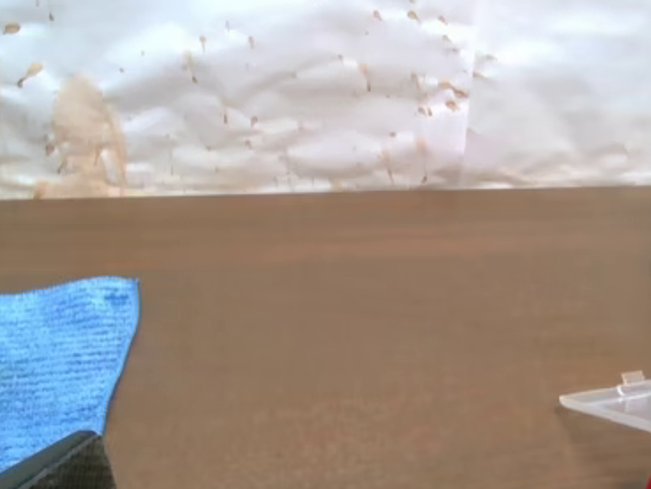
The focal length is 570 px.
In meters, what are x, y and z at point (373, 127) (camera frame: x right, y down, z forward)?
(0.053, -0.125, 0.617)

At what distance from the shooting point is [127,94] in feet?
1.872

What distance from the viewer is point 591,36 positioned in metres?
0.609

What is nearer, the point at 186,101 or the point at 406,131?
the point at 186,101

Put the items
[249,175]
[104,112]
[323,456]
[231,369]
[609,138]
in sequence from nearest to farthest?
[323,456] → [231,369] → [104,112] → [249,175] → [609,138]

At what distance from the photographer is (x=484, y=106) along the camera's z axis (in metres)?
0.624

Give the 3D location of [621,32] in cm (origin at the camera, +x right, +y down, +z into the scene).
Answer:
(33.0, -23.5, 61.1)

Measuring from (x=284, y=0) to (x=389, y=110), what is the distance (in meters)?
0.150

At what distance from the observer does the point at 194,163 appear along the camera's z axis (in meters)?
0.607

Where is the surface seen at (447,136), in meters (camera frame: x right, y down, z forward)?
(0.137, -0.120, 0.632)

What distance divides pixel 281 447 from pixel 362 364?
3.44 inches

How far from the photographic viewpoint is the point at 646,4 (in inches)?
23.69

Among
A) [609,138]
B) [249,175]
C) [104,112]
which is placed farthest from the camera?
[609,138]

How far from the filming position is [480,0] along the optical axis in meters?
0.576

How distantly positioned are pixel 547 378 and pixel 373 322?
12.9 centimetres

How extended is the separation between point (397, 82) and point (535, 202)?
205 mm

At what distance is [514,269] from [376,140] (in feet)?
0.708

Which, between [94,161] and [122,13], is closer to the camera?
[122,13]

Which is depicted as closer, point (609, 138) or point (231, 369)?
point (231, 369)

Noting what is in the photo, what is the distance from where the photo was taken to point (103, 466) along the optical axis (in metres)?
0.101

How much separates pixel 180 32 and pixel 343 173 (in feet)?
0.698

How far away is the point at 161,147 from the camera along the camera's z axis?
596 millimetres

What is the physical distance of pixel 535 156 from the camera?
659 millimetres
